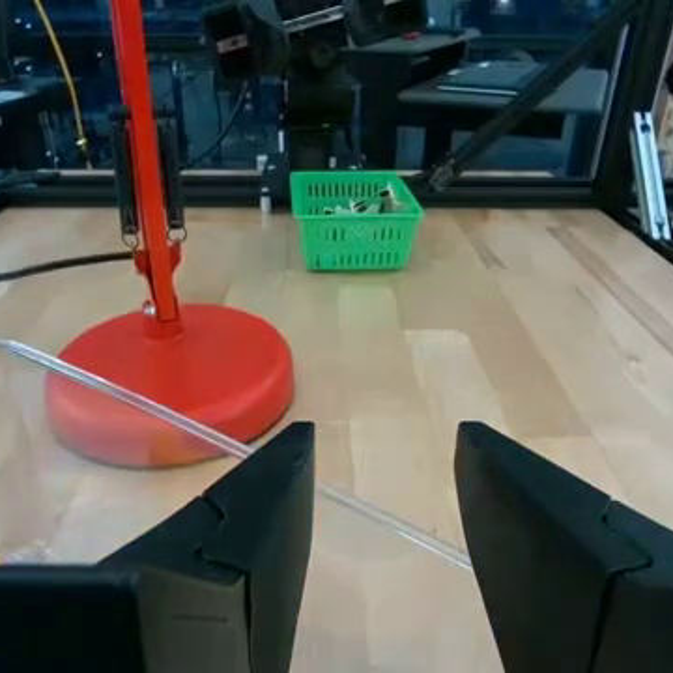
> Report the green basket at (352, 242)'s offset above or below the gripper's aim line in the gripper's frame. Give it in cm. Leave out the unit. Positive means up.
-4.6
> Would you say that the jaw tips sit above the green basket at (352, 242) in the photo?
no
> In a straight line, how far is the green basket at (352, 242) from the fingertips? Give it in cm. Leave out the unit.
45.0
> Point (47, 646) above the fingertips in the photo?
no
